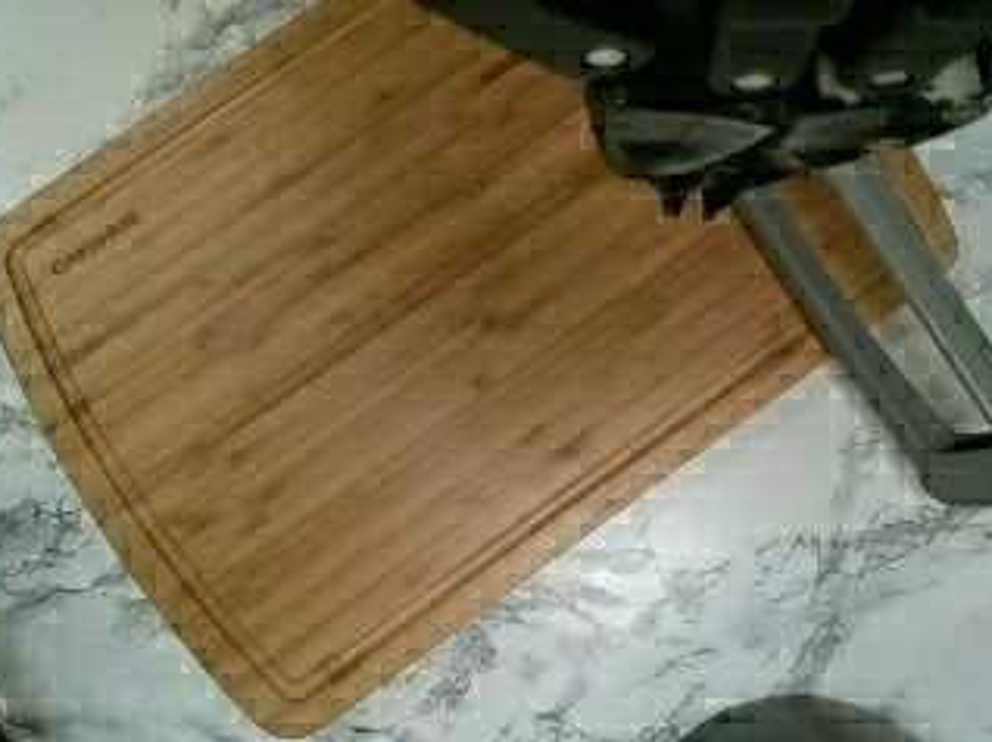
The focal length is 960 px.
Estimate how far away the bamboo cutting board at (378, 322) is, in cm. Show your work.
Physical size ≈ 29.0 cm
Opposite edges: (204, 83), (549, 557)
Size in pixels = √((549 − 204)² + (557 − 83)²) = 586 px
Depth = focal length × physical size / size in pixels = 960 × 29.0 / 586 = 47.5 cm
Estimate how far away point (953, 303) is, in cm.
40.2
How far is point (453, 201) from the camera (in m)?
0.472
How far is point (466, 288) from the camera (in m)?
0.467
